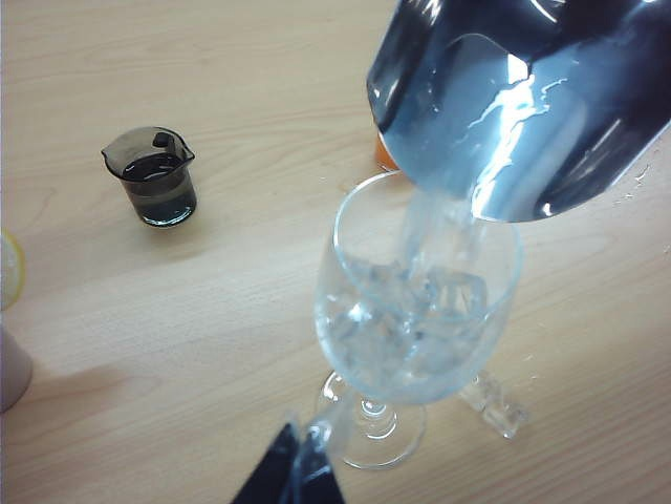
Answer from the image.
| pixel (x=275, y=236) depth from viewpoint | 40.2 centimeters |
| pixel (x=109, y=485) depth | 29.1 centimeters |
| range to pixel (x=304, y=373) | 33.7 centimeters |
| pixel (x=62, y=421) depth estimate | 31.0 centimeters |
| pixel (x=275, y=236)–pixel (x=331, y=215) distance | 5.4 centimeters |
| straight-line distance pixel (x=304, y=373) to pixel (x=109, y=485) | 13.6 centimeters |
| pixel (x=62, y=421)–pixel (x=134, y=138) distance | 21.2 centimeters |
